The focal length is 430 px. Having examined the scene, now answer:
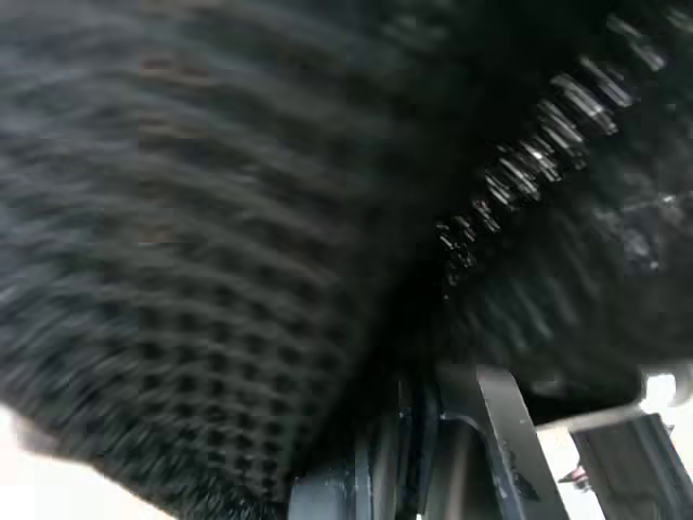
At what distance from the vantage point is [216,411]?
6.5 cm

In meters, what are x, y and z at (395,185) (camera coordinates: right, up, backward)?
(0.006, 0.009, -0.051)

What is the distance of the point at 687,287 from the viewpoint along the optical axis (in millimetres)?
65

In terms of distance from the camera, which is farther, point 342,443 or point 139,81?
point 342,443

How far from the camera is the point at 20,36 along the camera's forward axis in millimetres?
38

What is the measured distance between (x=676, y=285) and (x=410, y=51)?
5.6 cm

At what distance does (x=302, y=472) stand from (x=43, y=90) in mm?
65

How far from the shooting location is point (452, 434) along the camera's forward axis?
0.186 ft

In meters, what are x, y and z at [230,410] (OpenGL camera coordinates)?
(-0.018, -0.023, -0.065)

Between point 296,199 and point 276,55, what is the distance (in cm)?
1.6

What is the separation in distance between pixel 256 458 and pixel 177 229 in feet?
0.141

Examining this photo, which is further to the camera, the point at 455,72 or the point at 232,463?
the point at 232,463

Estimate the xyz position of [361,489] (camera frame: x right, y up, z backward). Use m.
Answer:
(0.002, -0.033, -0.061)

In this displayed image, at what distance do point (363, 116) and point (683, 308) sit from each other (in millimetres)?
62

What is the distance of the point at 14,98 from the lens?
41 mm

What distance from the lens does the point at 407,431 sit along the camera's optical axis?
59 millimetres

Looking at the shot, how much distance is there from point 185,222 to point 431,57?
33mm

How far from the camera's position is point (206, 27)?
0.132 feet

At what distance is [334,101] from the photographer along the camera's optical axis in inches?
1.74

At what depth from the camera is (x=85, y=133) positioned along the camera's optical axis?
0.044 m

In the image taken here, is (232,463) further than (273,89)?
Yes
